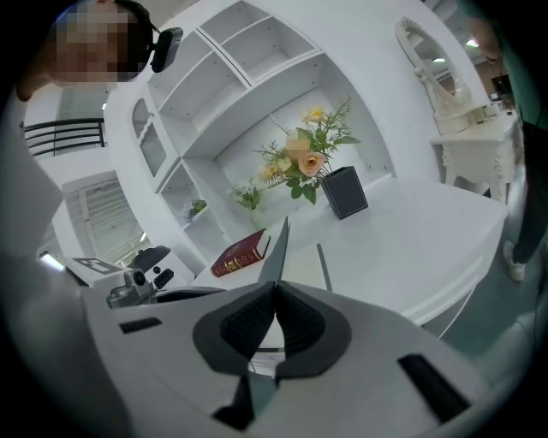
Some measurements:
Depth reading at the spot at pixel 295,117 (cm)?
54.2
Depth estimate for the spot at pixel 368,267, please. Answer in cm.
16.9
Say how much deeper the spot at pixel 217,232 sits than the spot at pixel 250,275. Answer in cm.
48.7
